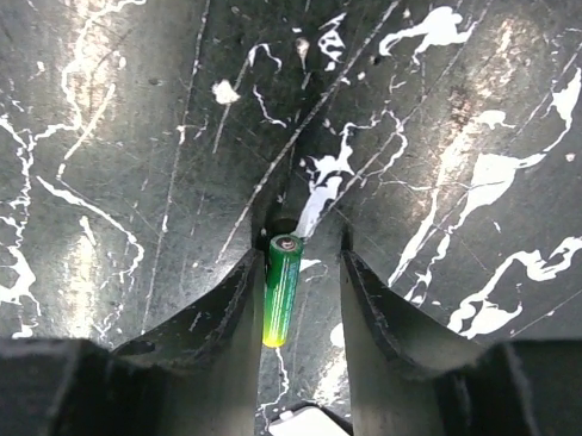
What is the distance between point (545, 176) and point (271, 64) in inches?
3.41

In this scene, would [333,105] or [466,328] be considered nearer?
[333,105]

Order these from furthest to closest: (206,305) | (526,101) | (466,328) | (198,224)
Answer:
(466,328), (198,224), (526,101), (206,305)

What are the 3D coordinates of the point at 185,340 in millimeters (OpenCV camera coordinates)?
(-18, 21, 80)

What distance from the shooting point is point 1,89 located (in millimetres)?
122

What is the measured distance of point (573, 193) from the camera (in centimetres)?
13.8

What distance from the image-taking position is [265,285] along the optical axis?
0.508 ft

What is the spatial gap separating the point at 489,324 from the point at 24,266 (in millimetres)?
164

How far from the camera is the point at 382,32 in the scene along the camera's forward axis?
0.112 metres

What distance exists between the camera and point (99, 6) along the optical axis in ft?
0.359

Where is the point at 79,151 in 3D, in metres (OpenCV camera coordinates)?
(-0.059, -0.019, 0.132)

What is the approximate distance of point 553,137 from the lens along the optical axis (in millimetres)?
127

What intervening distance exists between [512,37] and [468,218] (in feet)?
0.182

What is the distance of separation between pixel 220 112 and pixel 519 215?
96 millimetres

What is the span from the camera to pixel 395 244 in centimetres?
15.0

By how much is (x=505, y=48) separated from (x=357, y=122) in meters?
0.041

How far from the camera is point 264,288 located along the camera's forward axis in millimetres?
147

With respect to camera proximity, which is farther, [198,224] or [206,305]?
[198,224]

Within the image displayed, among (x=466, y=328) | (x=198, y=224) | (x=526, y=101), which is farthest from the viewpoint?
(x=466, y=328)

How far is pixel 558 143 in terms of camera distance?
0.420 feet

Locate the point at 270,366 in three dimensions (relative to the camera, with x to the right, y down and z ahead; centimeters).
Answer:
(-0.8, 5.9, 18.7)

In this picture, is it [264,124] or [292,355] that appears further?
[292,355]

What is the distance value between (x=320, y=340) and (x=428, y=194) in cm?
7.2
